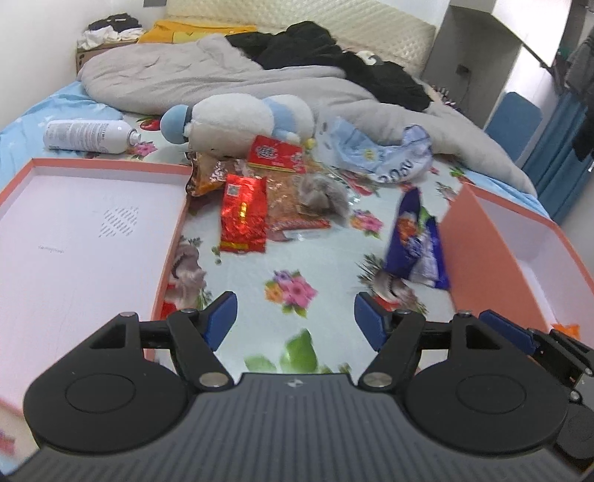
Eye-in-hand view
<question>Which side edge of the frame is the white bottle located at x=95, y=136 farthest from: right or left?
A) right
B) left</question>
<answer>A)</answer>
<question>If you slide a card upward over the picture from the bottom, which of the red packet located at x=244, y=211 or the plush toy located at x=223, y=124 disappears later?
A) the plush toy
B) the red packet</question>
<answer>A)</answer>
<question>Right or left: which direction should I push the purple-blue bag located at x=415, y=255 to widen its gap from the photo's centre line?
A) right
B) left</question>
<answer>A)</answer>
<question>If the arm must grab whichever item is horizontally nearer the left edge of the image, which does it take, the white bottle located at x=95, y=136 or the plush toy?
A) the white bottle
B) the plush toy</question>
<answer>A)</answer>
